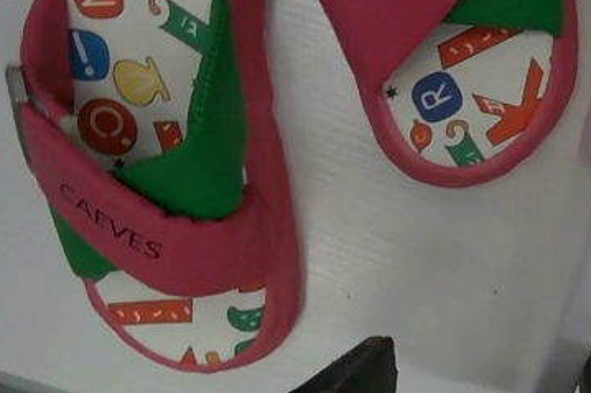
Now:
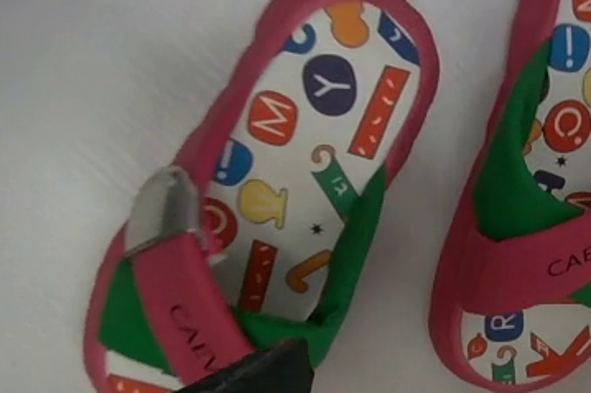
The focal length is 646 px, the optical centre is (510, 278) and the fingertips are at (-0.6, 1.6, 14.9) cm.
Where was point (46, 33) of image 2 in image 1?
out of view
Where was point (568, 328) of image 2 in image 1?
[511, 72]
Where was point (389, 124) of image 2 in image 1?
out of view
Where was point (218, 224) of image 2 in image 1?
[116, 123]
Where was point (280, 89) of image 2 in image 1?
out of view
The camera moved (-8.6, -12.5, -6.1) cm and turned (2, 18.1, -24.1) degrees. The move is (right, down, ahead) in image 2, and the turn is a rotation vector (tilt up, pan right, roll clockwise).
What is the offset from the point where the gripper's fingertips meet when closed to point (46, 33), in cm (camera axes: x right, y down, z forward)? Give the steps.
In image 1: out of view, so can't triangulate
Estimated depth ≈ 28.2 cm
Right of the camera ≈ -20.5 cm
Down from the camera ≈ -10.9 cm
Offset = (right, down, depth) - fingertips = (-20.5, -10.9, 28.2) - (-0.6, 1.6, 14.9) = (-19.9, -12.5, 13.3) cm
If I closed now, would that point be between the fingertips? no
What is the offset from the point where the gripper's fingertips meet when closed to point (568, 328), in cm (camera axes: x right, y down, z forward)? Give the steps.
In image 1: (511, 72)
Lens distortion: small
With the camera's turn undone = (511, 72) rotated by (-2, -18.1, 24.1) degrees = (391, 66)
Disparity in y = 66 - 328 = -262 px
Pixels from centre = 66 - 278 = -212 px
Depth = (focal length · move down - pixels from centre · move ahead) / disparity = (646 · (-12.5) - (-212) · (-6.1)) / (-262) = (-8075 - 1293.2) / (-262) = -9368.2 / (-262) = 35.8 cm
Right of the camera = (x - centre x) · depth / focal length = (568 - 510) · 35.8 / 646 = 3.2 cm
Down from the camera = (y - centre y) · depth / focal length = (328 - 278) · 35.8 / 646 = 2.8 cm
Offset = (right, down, depth) - fingertips = (3.2, 2.8, 35.8) - (-0.6, 1.6, 14.9) = (3.8, 1.2, 20.9) cm
If I closed now, would that point be between the fingertips? no
